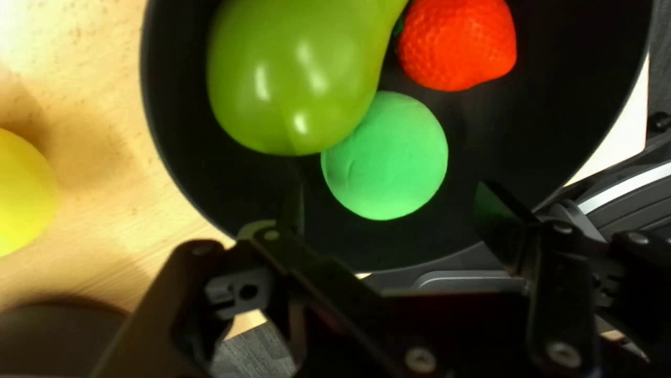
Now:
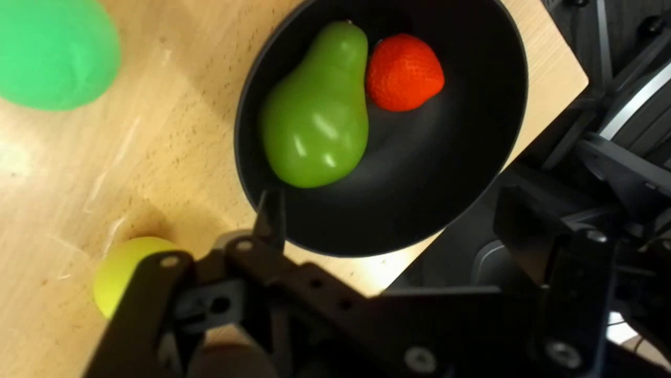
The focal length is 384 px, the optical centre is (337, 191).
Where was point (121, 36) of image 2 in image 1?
out of view
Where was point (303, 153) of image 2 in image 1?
[264, 95]
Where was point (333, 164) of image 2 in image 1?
[305, 129]
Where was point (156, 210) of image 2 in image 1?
[28, 96]
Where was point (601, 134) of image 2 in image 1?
[578, 206]
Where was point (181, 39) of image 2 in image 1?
out of view
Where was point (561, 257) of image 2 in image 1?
on the gripper
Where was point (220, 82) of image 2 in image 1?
out of view
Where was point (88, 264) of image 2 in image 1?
out of view
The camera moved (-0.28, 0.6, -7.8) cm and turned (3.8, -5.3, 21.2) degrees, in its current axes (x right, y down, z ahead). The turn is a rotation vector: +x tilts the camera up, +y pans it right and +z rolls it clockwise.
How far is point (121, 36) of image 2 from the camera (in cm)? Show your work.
In image 1: out of view, so can't triangulate
Depth by eye ≈ 20.8 cm
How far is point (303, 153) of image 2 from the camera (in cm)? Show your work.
In image 1: (264, 95)
Lens distortion: small
With the camera's turn undone = (264, 95) rotated by (-3.8, 5.3, -21.2) degrees = (276, 148)
Disparity in x = 276 − 303 = -27 px
Pixels from centre = 276 − 337 = -61 px
Depth = (focal length × move right − pixels from centre × move ahead) / disparity = (384 × (-0.28) − (-61) × (-7.8)) / (-27) = (-107.52 − 475.8) / (-27) = -583.32 / (-27) = 21.6 cm
